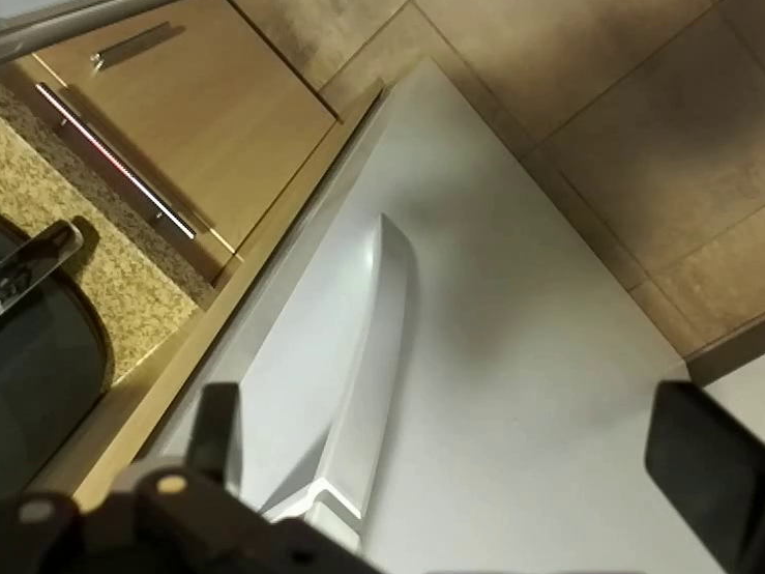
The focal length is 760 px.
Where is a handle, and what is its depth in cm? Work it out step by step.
Pixel: (71, 118)
Edges: (37, 84), (194, 237)
Span in the image = sqrt((194 - 37)**2 + (237 - 84)**2) = 219 px
Physical span ~ 21.2 cm
Depth = focal length * physical span / span in the image = 760 * 21.2 / 219 = 73.6 cm
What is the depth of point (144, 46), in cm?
100.3
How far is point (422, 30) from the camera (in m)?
1.337
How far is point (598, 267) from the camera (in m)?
1.315
